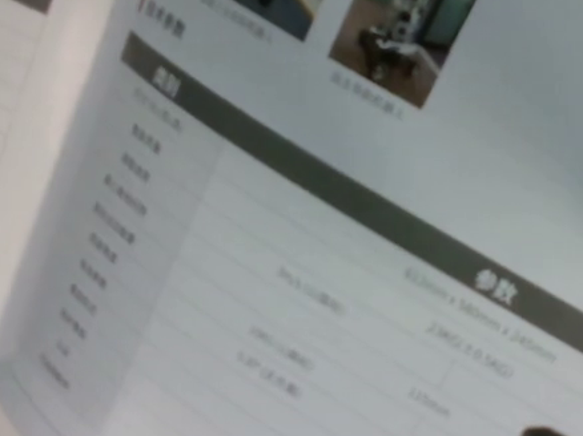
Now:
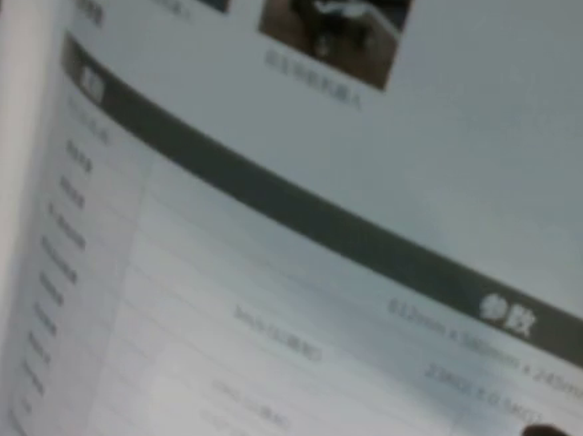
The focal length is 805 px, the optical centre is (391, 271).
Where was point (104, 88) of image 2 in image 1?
[179, 86]
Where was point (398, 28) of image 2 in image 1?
[439, 65]
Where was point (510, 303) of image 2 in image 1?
[499, 278]
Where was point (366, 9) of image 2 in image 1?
[416, 49]
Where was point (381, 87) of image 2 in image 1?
[420, 106]
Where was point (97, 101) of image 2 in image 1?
[171, 96]
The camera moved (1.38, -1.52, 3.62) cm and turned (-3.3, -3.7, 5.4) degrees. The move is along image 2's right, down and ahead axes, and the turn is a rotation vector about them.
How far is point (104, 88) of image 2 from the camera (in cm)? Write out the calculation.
Same point in image 1: (179, 86)
Lens distortion: small
Corrected for the turn = (179, 86) rotated by (3.3, 3.7, -5.4) degrees = (213, 58)
Shift in x = 213 - 104 = 109 px
Pixels from centre = 213 - 391 = -178 px
Depth = (focal length * move right - pixels from centre * move ahead) / shift = (805 * 1.38 - (-178) * 3.62) / 109 = (1110.9 - (-644.36)) / 109 = 1755.26 / 109 = 16.1 cm
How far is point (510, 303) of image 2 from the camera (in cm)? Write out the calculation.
Same point in image 1: (499, 278)
Lens distortion: small
Corrected for the turn = (499, 278) rotated by (3.3, 3.7, -5.4) degrees = (551, 219)
Shift in y = 219 - 303 = -84 px
Pixels from centre = 219 - 271 = -52 px
Depth = (focal length * move down - pixels from centre * move ahead) / shift = (805 * (-1.52) - (-52) * 3.62) / (-84) = (-1223.6 - (-188.24)) / (-84) = -1035.36 / (-84) = 12.3 cm
